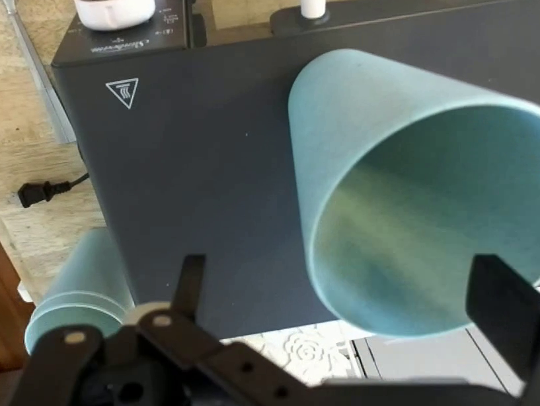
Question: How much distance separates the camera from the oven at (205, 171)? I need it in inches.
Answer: Approximately 11.0 in.

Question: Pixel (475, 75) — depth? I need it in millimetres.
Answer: 272 mm or so.

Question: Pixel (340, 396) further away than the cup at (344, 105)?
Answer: no

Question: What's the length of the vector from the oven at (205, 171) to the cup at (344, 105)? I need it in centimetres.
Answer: ~12.9 cm

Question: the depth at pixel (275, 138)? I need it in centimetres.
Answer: Looks like 27.3 cm.

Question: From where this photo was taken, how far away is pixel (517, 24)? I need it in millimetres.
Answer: Depth: 261 mm.

